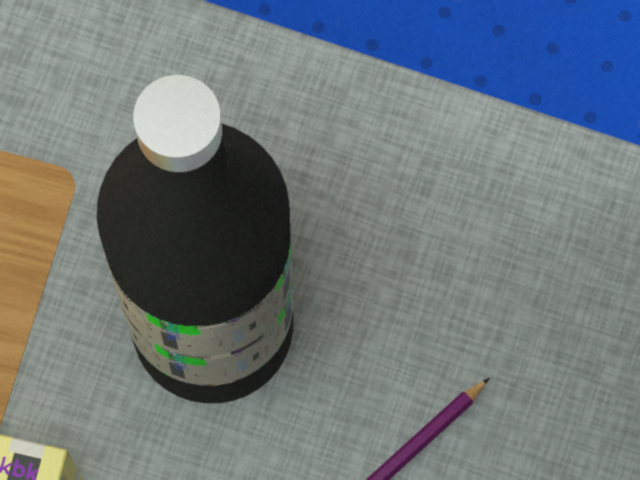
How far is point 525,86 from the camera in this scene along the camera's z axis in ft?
6.38

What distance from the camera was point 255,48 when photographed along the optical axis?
3.720 feet

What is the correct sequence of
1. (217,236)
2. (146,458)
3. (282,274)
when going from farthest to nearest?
(146,458)
(282,274)
(217,236)

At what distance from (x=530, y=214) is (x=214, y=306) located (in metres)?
0.25

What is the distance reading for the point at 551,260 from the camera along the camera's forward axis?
110.5cm

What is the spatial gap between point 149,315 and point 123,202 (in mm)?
72

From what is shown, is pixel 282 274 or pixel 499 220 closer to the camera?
pixel 282 274

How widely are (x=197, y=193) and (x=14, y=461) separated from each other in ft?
0.70

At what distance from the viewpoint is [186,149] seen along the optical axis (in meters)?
0.80

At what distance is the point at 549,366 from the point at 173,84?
34.2 centimetres

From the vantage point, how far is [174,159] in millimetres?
805

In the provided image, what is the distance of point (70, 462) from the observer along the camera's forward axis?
1.03m

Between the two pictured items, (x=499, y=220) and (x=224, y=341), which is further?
(x=499, y=220)

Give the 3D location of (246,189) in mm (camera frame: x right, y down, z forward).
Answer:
(-28, -19, 881)

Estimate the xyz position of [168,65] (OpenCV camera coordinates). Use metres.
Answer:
(-0.073, -0.085, 1.131)

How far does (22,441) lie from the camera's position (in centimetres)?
100.8

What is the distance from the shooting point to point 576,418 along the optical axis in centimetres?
108.4

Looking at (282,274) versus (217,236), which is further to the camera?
(282,274)

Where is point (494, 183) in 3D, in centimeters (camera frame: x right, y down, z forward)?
(8.3, -2.7, 111.5)

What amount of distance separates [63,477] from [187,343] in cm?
9.4

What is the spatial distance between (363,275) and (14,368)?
16.9 cm

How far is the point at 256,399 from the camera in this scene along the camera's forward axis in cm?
108.6

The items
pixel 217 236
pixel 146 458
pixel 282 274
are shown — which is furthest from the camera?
pixel 146 458
